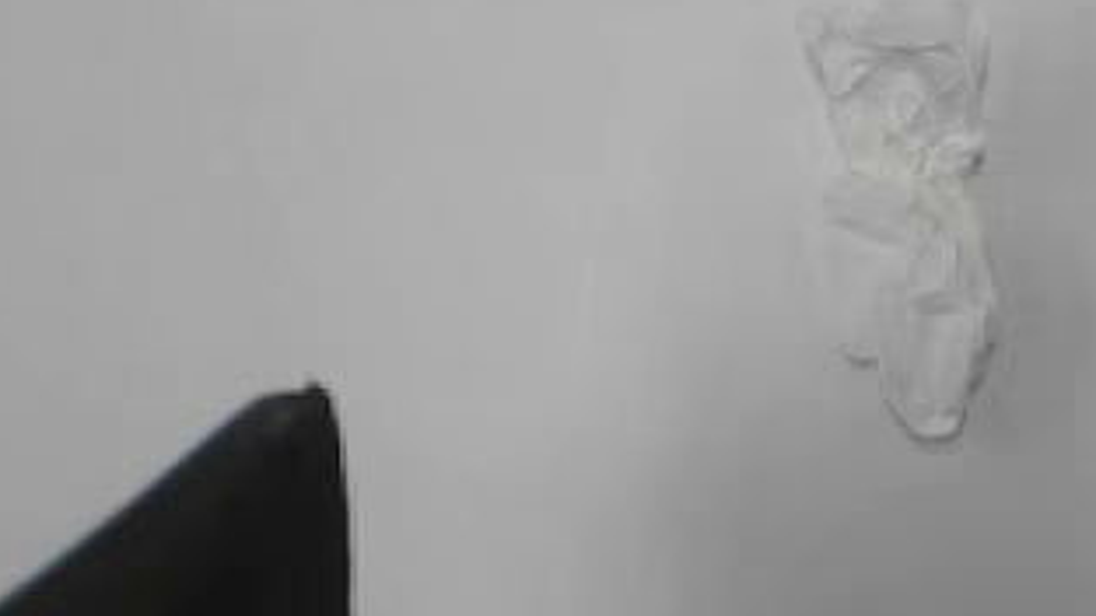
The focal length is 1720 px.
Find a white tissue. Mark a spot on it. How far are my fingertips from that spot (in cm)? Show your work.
Where the fingertips would meet: pixel (771, 514), depth ≈ 12.0 cm
White tissue: pixel (898, 64), depth ≈ 40.2 cm
Ahead = object depth - fingertip depth = 40.2 - 12.0 = 28.2 cm
Right of the fingertips ≈ 3.5 cm
Down from the fingertips ≈ -3.1 cm
Distance = √(ahead² + right² + down²) = √(28.2² + 3.5² + (-3.1)²) = 28.6 cm
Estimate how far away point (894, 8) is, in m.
0.404
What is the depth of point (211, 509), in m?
0.099
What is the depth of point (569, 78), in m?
0.422
